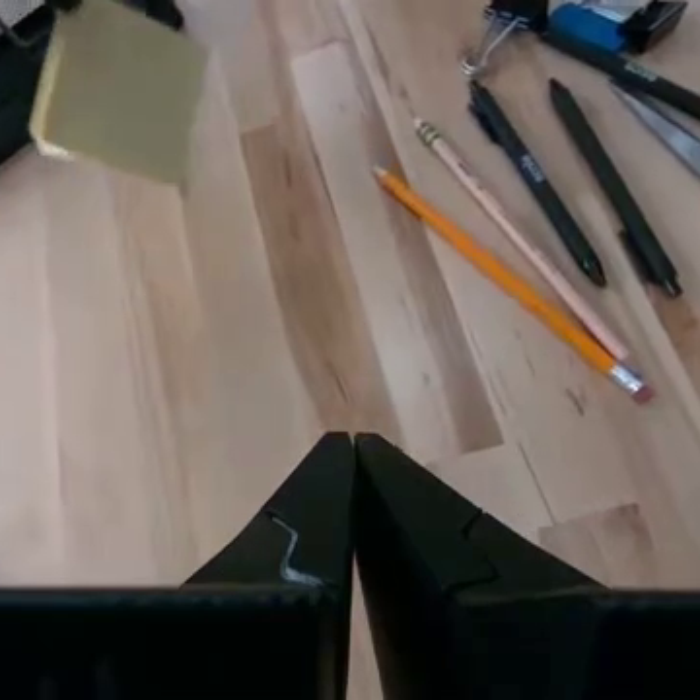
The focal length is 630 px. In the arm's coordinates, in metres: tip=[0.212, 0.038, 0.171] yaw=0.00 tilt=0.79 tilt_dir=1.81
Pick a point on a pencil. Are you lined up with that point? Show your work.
Pencil: pixel (481, 259)
Going straight down, the gripper lands at: (430, 567)
Gap right in the image ≈ 0.038 m
Gap up in the image ≈ 0.151 m
Image right, in the arm's axes = (cos(yaw), sin(yaw)) = (cos(0.00), sin(0.00)) = (1.000, 0.000)
Image up, in the arm's axes = (-sin(yaw), cos(yaw)) = (0.000, 1.000)
Move = gap right × image right + gap up × image up = 0.038 × (1.000, 0.000) + 0.151 × (0.000, 1.000) = (0.038, 0.151) m
Target = tip + move = (0.212, 0.038) + (0.038, 0.151) = (0.250, 0.189) m
Length of the move = √(0.038² + 0.151²) = 0.156 m
Lined up (within 0.02 m)? 0.156 ≥ 0.02, so no
